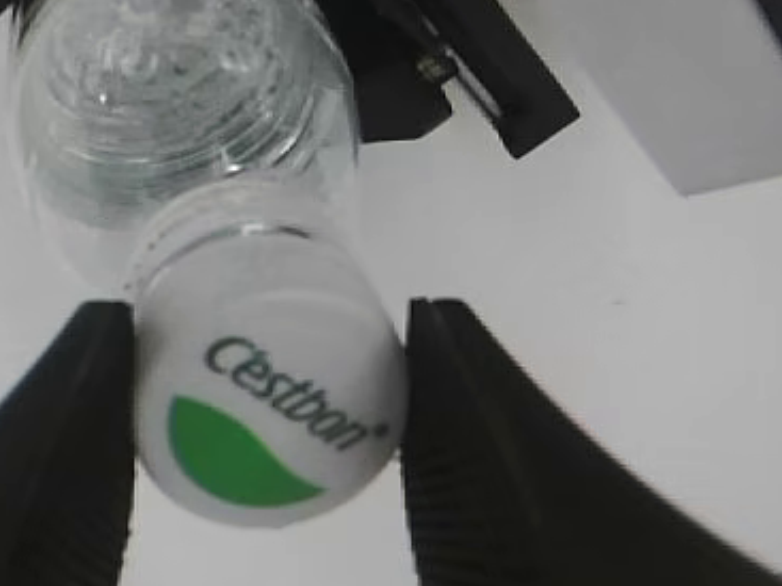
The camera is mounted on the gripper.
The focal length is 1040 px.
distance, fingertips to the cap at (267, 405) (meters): 0.003
